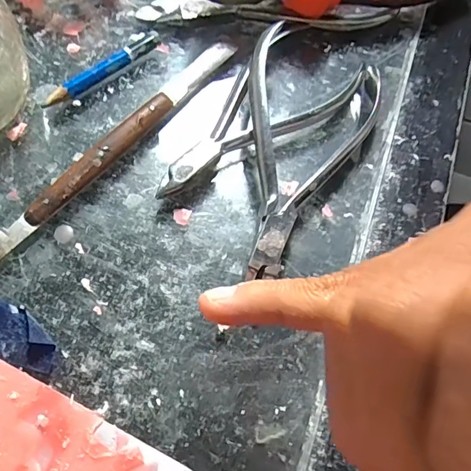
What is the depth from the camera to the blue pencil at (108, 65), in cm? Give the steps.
Edges: (41, 107), (159, 37)
True span across the line of sight ≈ 6.6 cm
Apparent span = √((159 - 41)² + (107 - 37)²) = 137 px
Focal length ≈ 460 px
Depth = focal length × true span / apparent span = 460 × 6.6 / 137 = 22.2 cm
